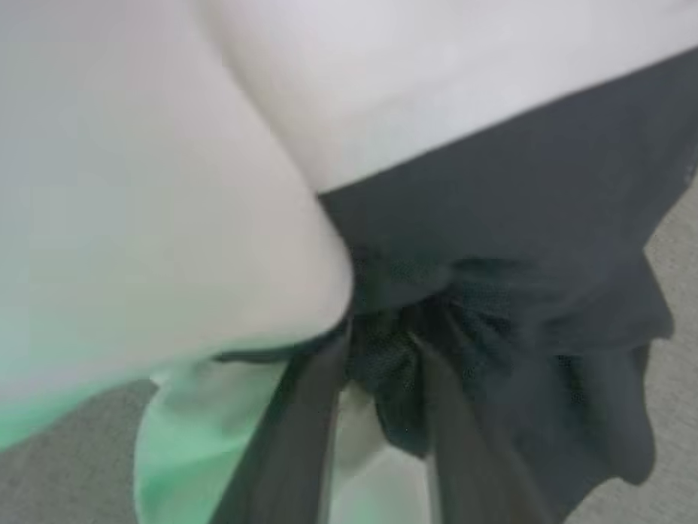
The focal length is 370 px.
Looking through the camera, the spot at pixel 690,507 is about 0.11 meters away.
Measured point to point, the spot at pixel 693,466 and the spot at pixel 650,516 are 0.02 meters apart.
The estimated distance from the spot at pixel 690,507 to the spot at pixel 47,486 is 0.19 meters.
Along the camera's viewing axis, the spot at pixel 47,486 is 0.11 meters out.
